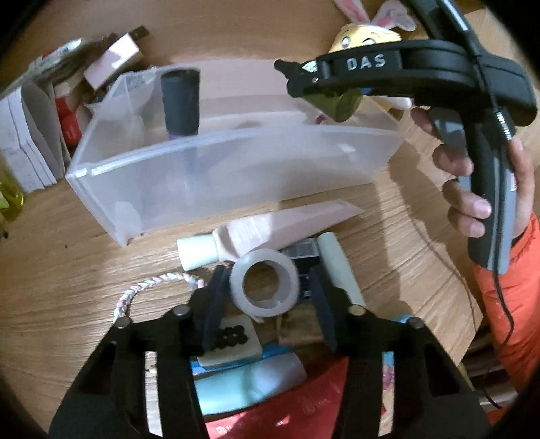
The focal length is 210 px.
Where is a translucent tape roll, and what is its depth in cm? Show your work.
Pixel: (286, 298)
Endpoints: (231, 296), (296, 271)
Apparent size = sqrt((296 - 231)**2 + (296 - 271)**2) = 70 px
Actual size ~ 3.9 cm
Depth = focal length * actual size / apparent size = 210 * 3.9 / 70 = 11.7 cm
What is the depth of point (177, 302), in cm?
11.7
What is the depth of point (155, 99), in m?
0.18
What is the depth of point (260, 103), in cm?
24.3
